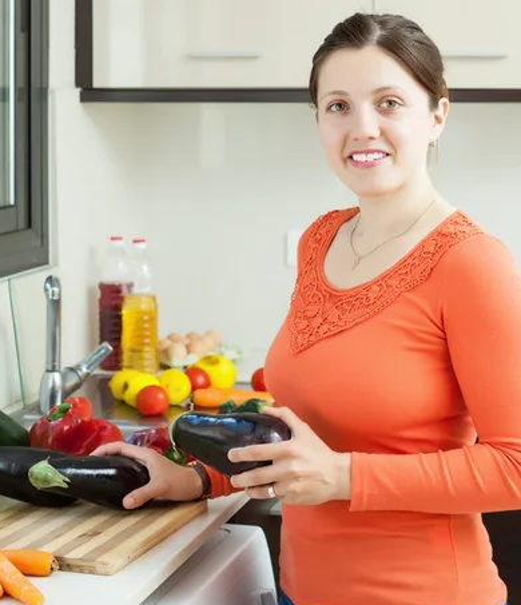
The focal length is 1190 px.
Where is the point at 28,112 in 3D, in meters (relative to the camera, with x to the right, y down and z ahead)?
(-0.49, -0.40, 2.50)

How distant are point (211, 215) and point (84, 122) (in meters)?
0.45

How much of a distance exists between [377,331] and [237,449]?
222 mm

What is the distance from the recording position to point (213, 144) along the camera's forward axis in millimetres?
2999

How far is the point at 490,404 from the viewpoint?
1.35m

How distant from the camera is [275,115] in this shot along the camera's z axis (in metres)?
2.96

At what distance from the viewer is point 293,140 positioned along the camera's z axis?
2.97 metres

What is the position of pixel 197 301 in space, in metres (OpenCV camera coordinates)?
(-0.16, 0.00, 3.05)

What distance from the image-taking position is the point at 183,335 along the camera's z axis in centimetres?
289

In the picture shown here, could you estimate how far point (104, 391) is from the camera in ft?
8.59

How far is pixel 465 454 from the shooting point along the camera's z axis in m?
1.36

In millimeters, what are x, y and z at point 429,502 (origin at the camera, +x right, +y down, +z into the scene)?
(194, 230, 1368)

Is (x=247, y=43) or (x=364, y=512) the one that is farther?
(x=247, y=43)

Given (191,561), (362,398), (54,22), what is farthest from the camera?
(54,22)

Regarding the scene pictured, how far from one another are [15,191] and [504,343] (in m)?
1.43

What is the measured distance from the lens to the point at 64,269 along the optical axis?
2.64 m

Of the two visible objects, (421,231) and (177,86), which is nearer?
(421,231)

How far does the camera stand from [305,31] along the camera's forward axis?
8.47 feet

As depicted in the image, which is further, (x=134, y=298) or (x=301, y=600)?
(x=134, y=298)

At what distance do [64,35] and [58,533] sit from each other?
55.3 inches

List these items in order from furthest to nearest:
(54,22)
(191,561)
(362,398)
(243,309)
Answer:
(243,309), (54,22), (191,561), (362,398)

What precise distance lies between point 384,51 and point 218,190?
154 centimetres

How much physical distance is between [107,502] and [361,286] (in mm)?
456
